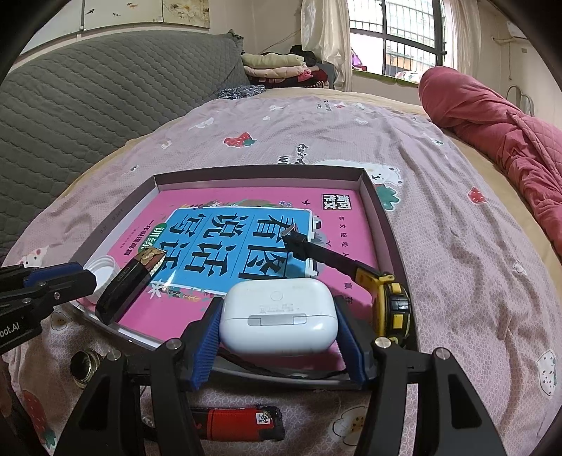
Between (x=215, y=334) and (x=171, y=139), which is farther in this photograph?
(x=171, y=139)

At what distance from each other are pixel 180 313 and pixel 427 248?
0.23 m

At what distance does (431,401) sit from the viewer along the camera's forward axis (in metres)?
0.04

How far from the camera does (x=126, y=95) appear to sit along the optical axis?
52.6 centimetres

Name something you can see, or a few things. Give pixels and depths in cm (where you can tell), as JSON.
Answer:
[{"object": "grey headboard", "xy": [88, 98]}, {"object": "pink book", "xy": [225, 200], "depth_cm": 25.4}, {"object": "brass ring nut", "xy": [84, 365]}, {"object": "white earbud case", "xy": [281, 316], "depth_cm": 9.5}, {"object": "red lighter", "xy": [235, 423], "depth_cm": 9.2}, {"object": "shallow grey box lid", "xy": [372, 196], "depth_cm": 19.9}]

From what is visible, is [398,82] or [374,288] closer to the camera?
[374,288]

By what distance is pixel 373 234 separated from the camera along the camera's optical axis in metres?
0.19

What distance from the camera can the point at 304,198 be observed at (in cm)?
24.4

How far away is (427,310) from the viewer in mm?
135

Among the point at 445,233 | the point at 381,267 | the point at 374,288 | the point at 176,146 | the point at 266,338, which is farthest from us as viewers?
the point at 176,146

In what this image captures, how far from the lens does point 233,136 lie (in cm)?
44.1

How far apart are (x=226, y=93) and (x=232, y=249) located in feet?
4.34

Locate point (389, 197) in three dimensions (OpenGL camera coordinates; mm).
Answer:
(145, 63, -252)

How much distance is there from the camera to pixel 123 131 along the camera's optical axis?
571 mm

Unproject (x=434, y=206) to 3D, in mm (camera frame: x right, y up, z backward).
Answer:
(205, 51, -227)

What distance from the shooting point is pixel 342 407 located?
9.3 cm

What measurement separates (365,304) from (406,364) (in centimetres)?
8.0

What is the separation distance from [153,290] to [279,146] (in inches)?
13.25
